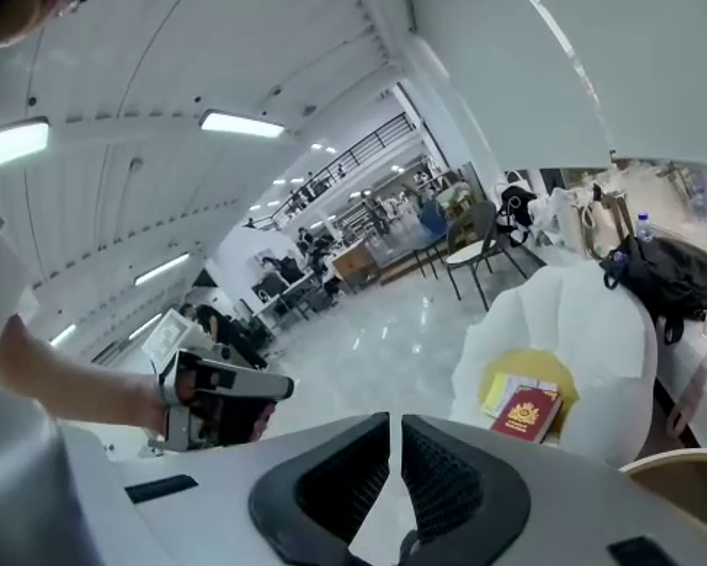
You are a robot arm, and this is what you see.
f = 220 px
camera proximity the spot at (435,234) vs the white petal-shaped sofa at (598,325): white petal-shaped sofa at (598,325)
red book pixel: (530,409)
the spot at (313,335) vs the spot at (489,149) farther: spot at (313,335)
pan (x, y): not visible
